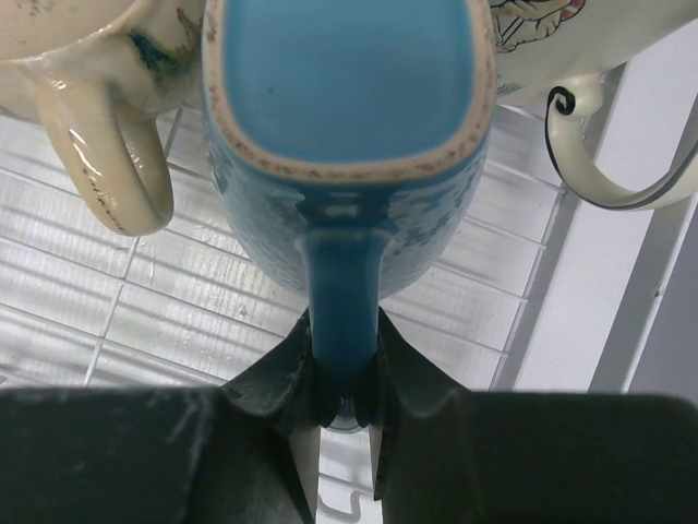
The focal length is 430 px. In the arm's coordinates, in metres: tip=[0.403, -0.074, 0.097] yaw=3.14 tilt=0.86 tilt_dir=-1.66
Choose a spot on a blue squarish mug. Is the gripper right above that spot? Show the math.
Blue squarish mug: at (347, 109)
Spot straight below the gripper: (346, 315)
Gap right in the picture ≈ -0.006 m
Gap up in the picture ≈ 0.047 m
Picture right, in the arm's axes = (cos(yaw), sin(yaw)) = (cos(3.14), sin(3.14)) = (-1.000, 0.002)
Picture up, in the arm's axes = (-sin(yaw), cos(yaw)) = (-0.002, -1.000)
Move = gap right × picture right + gap up × picture up = -0.006 × (-1.000, 0.002) + 0.047 × (-0.002, -1.000) = (0.006, -0.047) m
Goal = tip + move = (0.403, -0.074) + (0.006, -0.047) = (0.409, -0.121) m
Length of the move = √(0.006² + (-0.047)²) = 0.047 m
Lined up (within 0.02 m)? 0.047 ≥ 0.02, so no
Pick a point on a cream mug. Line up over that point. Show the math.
Cream mug: at (91, 70)
Spot straight below the gripper: (346, 315)
Gap right in the picture ≈ -0.069 m
Gap up in the picture ≈ 0.069 m
Picture right, in the arm's axes = (cos(yaw), sin(yaw)) = (cos(3.14), sin(3.14)) = (-1.000, 0.002)
Picture up, in the arm's axes = (-sin(yaw), cos(yaw)) = (-0.002, -1.000)
Move = gap right × picture right + gap up × picture up = -0.069 × (-1.000, 0.002) + 0.069 × (-0.002, -1.000) = (0.069, -0.069) m
Goal = tip + move = (0.403, -0.074) + (0.069, -0.069) = (0.472, -0.143) m
Length of the move = √(0.069² + (-0.069)²) = 0.098 m
Already lined up (within 0.02 m)? 0.098 ≥ 0.02, so no
